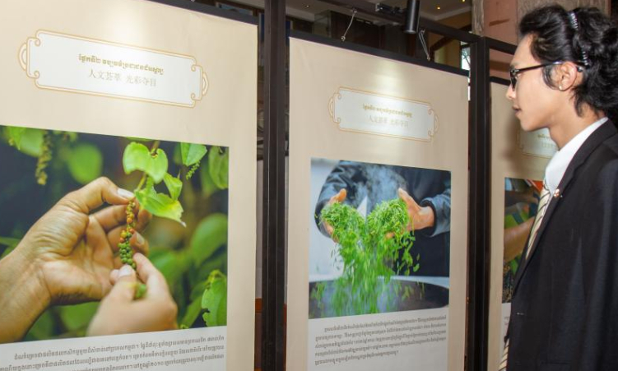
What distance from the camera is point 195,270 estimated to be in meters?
2.15

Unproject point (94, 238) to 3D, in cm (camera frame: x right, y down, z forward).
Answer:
(-68, 17, 195)

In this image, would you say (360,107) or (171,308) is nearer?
(171,308)

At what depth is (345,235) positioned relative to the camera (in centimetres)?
259

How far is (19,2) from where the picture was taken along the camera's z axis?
1848 millimetres

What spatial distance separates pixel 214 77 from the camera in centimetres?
223

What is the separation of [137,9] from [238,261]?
947mm

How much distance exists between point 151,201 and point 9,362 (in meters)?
0.64

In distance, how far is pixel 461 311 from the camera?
3.09 meters

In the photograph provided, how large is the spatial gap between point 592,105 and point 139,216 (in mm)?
1416

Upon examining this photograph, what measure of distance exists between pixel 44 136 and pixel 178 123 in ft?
1.48

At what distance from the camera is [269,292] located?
234cm

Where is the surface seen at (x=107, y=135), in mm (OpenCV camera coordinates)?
(-649, -162, 1974)

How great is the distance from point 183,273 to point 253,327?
0.37m

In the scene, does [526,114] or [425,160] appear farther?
[425,160]

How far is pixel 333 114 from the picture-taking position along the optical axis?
2568 mm

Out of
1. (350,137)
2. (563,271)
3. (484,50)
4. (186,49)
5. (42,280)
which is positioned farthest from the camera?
(484,50)

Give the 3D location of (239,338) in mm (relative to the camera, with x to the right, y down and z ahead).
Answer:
(-255, 565, 2264)

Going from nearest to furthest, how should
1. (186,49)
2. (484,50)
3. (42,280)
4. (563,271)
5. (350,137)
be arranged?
(563,271), (42,280), (186,49), (350,137), (484,50)

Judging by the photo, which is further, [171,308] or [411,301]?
[411,301]

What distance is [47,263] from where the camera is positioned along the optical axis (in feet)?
6.09

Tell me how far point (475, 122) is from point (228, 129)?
1.50 m

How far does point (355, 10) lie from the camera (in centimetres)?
271
